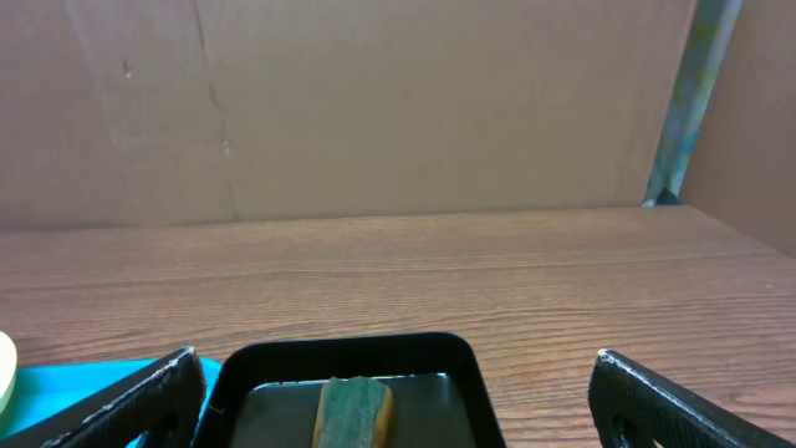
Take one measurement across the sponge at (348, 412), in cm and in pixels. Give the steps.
Actual size ≈ 5.1 cm
Opposite edges: (319, 412), (392, 412)
Apparent size = 392 − 319 = 73 px
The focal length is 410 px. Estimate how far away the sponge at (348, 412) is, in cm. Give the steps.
Distance = focal length × actual size / apparent size = 410 × 5.1 / 73 = 28.6 cm
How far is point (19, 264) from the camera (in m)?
0.518
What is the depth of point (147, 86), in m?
0.535
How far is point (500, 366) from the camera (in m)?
0.348
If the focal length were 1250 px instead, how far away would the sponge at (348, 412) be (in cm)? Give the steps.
Distance = focal length × actual size / apparent size = 1250 × 5.1 / 73 = 87.3 cm
